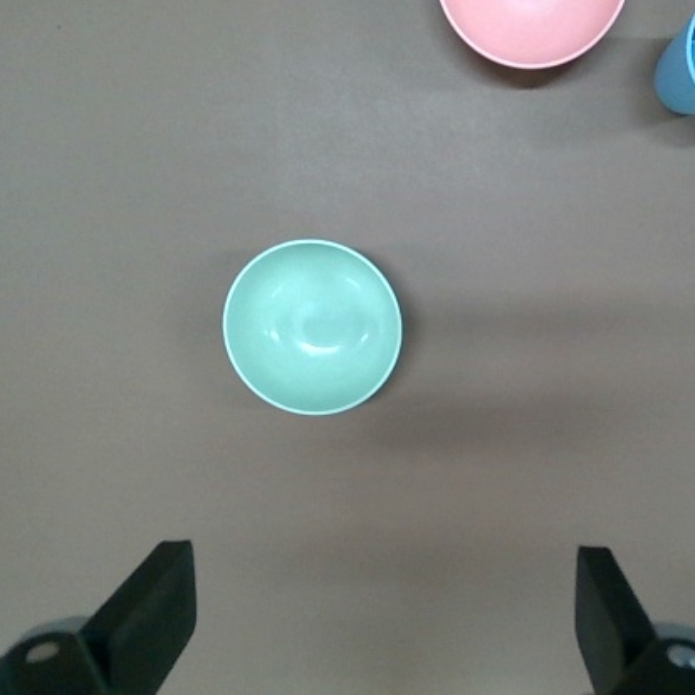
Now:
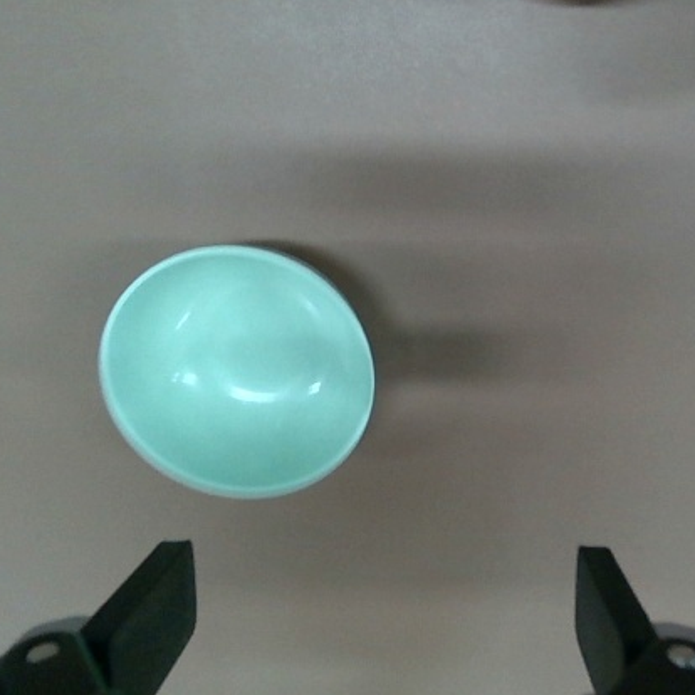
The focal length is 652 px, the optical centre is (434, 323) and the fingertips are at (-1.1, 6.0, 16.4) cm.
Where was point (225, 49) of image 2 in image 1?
[304, 125]
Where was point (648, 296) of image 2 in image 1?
[588, 275]
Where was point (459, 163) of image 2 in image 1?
[454, 190]
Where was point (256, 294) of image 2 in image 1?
[322, 279]
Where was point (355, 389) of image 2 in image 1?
[388, 339]
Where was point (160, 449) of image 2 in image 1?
[257, 379]
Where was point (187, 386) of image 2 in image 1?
[274, 342]
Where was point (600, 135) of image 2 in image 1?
[546, 168]
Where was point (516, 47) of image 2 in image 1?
[487, 116]
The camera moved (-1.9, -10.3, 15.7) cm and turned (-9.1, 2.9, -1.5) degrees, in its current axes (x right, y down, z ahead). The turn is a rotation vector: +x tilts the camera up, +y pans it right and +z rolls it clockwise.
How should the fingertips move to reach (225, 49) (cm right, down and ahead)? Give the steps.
In image 1: (304, 125)
Lens distortion: small
Corrected for the turn = (304, 125) rotated by (9.1, -2.9, 1.5) degrees = (267, -2)
Shift in y = -2 - 49 = -51 px
Pixels from centre = -2 - 323 = -325 px
Depth = (focal length * move down - pixels from centre * move ahead) / shift = (652 * (-10.3) - (-325) * 15.7) / (-51) = (-6715.6 - (-5102.5)) / (-51) = -1613.1 / (-51) = 31.6 cm
Right of the camera ≈ -10.2 cm
Down from the camera ≈ -13.4 cm
Offset = (right, down, depth) - fingertips = (-10.2, -13.4, 31.6) - (-1.1, 6.0, 16.4) = (-9.1, -19.4, 15.2) cm
Between the fingers? no
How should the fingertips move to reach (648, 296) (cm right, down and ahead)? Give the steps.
In image 1: (588, 275)
Lens distortion: small
Corrected for the turn = (588, 275) rotated by (9.1, -2.9, 1.5) degrees = (559, 174)
Shift in y = 174 - 296 = -122 px
Pixels from centre = 174 - 323 = -149 px
Depth = (focal length * move down - pixels from centre * move ahead) / shift = (652 * (-10.3) - (-149) * 15.7) / (-122) = (-6715.6 - (-2339.3)) / (-122) = -4376.3 / (-122) = 35.9 cm
Right of the camera = (x - centre x) * depth / focal length = (648 - 434) * 35.9 / 652 = 11.8 cm
Down from the camera = (y - centre y) * depth / focal length = (296 - 323) * 35.9 / 652 = -1.5 cm
Offset = (right, down, depth) - fingertips = (11.8, -1.5, 35.9) - (-1.1, 6.0, 16.4) = (12.9, -7.5, 19.5) cm
Between the fingers? no
